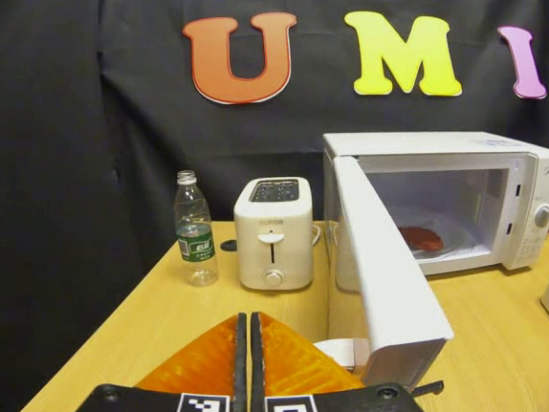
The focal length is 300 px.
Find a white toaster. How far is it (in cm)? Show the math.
Position in the image: (275, 198)
Edge pixels: (236, 233), (312, 233)
Apparent size = 312 - 236 = 76 px
Physical size ≈ 11.2 cm
Distance = focal length × physical size / apparent size = 300 × 11.2 / 76 = 44.2 cm
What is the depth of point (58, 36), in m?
0.565
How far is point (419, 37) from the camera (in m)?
0.720
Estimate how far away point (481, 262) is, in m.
0.417
